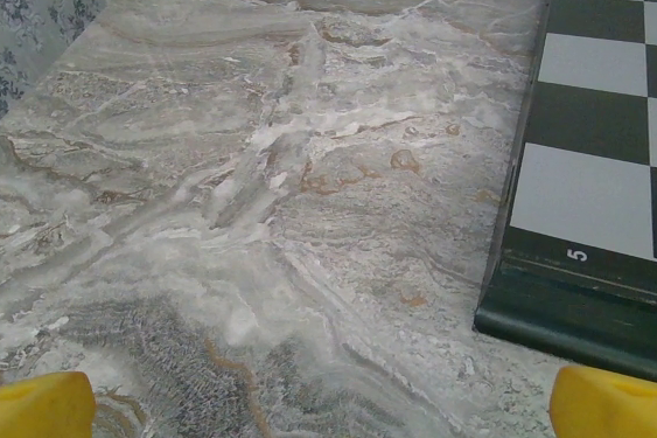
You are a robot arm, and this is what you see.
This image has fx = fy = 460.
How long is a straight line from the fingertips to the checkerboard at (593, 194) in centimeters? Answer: About 11.3 centimeters.
